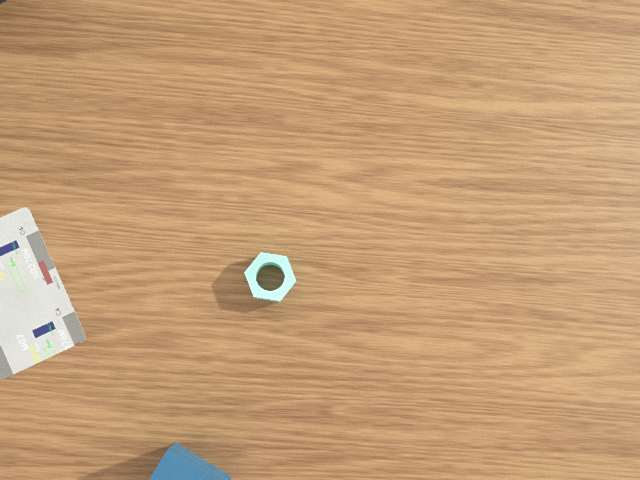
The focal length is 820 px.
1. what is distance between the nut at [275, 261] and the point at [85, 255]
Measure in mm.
111 millimetres
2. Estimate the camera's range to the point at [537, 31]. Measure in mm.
511 millimetres
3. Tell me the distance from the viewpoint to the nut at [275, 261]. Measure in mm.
469 millimetres
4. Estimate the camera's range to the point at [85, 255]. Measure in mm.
477 millimetres
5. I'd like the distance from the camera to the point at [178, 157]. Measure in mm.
488 millimetres
